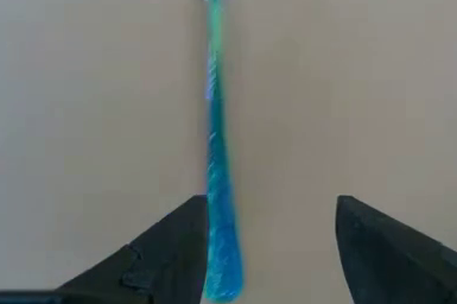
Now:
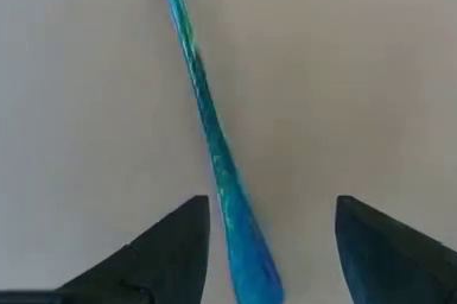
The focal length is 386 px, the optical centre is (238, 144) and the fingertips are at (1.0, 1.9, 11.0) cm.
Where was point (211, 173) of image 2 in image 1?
[205, 175]
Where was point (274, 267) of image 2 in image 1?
[239, 256]
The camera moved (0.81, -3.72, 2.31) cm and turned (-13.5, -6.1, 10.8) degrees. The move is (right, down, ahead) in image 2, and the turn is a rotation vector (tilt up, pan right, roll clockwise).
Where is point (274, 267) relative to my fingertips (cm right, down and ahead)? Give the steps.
Same point in image 1: (239, 256)
Lens distortion: small
Corrected for the turn = (239, 256) rotated by (13.5, 6.1, -10.8) degrees = (291, 157)
Shift in y = 157 - 267 = -110 px
Pixels from centre = 157 - 144 = 13 px
Depth = (focal length * move down - pixels from centre * move ahead) / shift = (386 * (-3.72) - 13 * 2.31) / (-110) = (-1435.92 - 30.03) / (-110) = -1465.95 / (-110) = 13.3 cm
Right of the camera = (x - centre x) * depth / focal length = (274 - 238) * 13.3 / 386 = 1.2 cm
Down from the camera = (y - centre y) * depth / focal length = (267 - 144) * 13.3 / 386 = 4.2 cm
Offset = (right, down, depth) - fingertips = (1.2, 4.2, 13.3) - (1.0, 1.9, 11.0) = (0.2, 2.3, 2.3) cm
Between the fingers? no
